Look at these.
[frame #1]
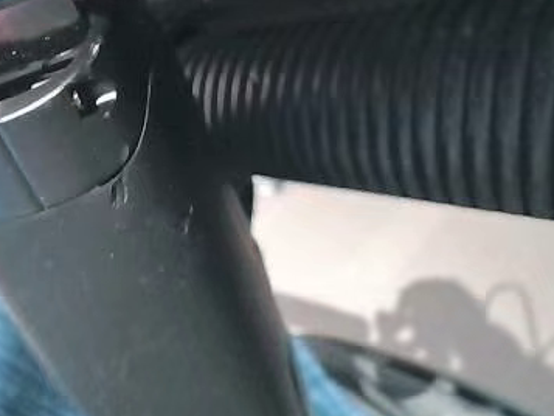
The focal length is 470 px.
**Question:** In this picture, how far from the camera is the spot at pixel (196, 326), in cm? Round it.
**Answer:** 7 centimetres

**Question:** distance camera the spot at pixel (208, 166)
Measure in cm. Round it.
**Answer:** 7 centimetres

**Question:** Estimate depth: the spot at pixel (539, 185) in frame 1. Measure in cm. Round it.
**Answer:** 8 centimetres

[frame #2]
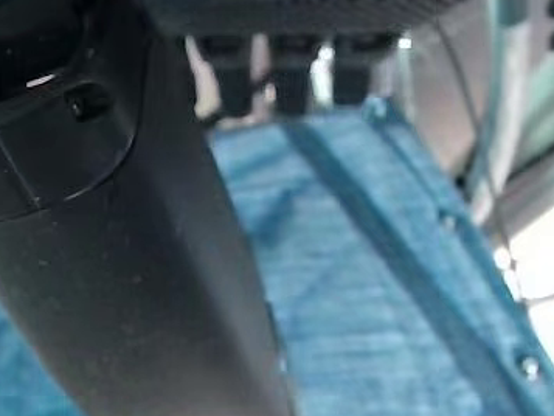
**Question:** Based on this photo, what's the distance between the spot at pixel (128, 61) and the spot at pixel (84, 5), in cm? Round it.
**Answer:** 1 centimetre

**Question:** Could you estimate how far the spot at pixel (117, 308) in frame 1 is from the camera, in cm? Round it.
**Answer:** 7 centimetres

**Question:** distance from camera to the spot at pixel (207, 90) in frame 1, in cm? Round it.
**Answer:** 8 centimetres

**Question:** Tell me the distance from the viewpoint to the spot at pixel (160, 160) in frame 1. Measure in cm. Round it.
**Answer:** 6 centimetres

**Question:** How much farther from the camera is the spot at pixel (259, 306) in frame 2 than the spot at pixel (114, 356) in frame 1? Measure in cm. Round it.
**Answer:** 4 centimetres

